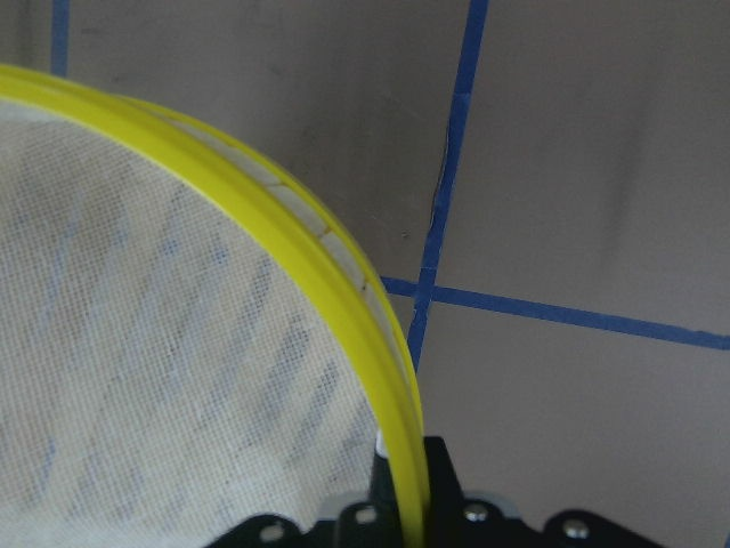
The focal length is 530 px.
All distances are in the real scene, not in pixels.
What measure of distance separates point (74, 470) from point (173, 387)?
4.0 centimetres

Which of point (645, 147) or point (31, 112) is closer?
point (31, 112)

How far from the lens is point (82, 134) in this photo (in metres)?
0.130

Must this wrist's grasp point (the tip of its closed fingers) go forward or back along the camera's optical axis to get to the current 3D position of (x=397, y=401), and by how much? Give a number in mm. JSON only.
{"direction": "back", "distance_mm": 47}

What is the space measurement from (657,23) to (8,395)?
0.335m

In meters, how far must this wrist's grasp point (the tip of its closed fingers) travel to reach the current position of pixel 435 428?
0.195

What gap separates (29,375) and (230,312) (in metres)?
0.061

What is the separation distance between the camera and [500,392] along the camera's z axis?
338 mm

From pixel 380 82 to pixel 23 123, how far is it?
20.6 cm

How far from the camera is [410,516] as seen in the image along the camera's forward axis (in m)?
0.120

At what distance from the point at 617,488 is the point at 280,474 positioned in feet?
0.932

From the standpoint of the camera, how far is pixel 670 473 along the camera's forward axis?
34.2cm

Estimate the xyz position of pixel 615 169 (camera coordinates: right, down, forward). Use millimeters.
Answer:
(139, -58, 301)

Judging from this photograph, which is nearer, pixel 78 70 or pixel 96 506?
pixel 96 506

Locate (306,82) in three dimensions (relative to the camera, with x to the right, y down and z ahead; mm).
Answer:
(-38, -108, 302)

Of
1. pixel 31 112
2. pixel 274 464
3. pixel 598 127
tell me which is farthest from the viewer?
pixel 598 127

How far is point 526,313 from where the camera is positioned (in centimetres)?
32.4

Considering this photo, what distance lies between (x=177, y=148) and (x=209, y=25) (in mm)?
236

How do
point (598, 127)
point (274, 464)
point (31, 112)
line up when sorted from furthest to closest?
point (598, 127)
point (274, 464)
point (31, 112)

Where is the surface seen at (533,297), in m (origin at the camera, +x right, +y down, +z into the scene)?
(0.098, 0.016, 0.322)

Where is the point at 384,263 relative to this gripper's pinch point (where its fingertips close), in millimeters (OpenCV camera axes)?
(-3, -65, 163)

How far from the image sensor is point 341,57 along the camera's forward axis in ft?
0.976

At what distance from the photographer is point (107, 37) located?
30.4cm

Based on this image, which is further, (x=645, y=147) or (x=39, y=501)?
(x=645, y=147)

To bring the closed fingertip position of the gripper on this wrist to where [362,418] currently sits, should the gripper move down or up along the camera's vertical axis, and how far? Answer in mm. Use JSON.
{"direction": "up", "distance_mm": 20}

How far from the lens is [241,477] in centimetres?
15.4

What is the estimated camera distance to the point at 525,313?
324mm
